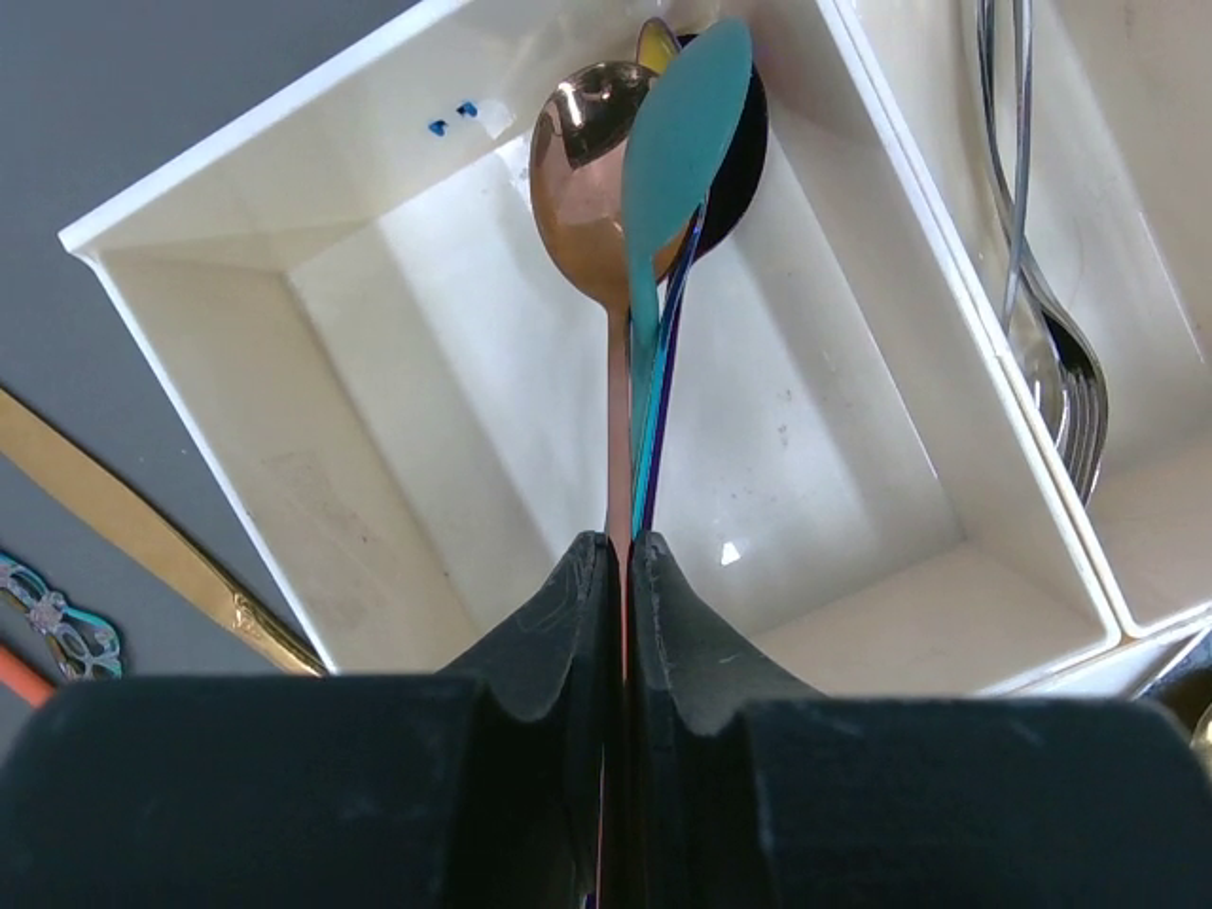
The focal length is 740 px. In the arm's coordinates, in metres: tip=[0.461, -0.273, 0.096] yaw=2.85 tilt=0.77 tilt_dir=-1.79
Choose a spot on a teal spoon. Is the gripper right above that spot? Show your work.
Teal spoon: pixel (686, 125)
Where the gripper would land: (639, 497)
Error right in the picture: about 0.013 m
Error up in the picture: about 0.083 m
Picture right, in the arm's axes = (cos(yaw), sin(yaw)) = (cos(2.85), sin(2.85)) = (-0.958, 0.287)
Picture up, in the arm's axes = (-sin(yaw), cos(yaw)) = (-0.287, -0.958)
Move = error right * picture right + error up * picture up = 0.013 * (-0.958, 0.287) + 0.083 * (-0.287, -0.958) = (-0.036, -0.076) m
Goal = tip + move = (0.461, -0.273) + (-0.036, -0.076) = (0.425, -0.349) m
Distance to move = sqrt((-0.036)^2 + (-0.076)^2) = 0.084 m
Lined up (within 0.02 m)? 0.084 >= 0.02, so no
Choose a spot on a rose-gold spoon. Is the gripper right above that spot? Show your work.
Rose-gold spoon: pixel (586, 163)
Where the gripper would land: (639, 497)
Error right in the picture: about -0.008 m
Error up in the picture: about 0.080 m
Picture right, in the arm's axes = (cos(yaw), sin(yaw)) = (cos(2.85), sin(2.85)) = (-0.958, 0.287)
Picture up, in the arm's axes = (-sin(yaw), cos(yaw)) = (-0.287, -0.958)
Move = error right * picture right + error up * picture up = -0.008 * (-0.958, 0.287) + 0.080 * (-0.287, -0.958) = (-0.015, -0.079) m
Goal = tip + move = (0.461, -0.273) + (-0.015, -0.079) = (0.446, -0.352) m
Distance to move = sqrt((-0.015)^2 + (-0.079)^2) = 0.080 m
Lined up (within 0.02 m)? 0.080 >= 0.02, so no
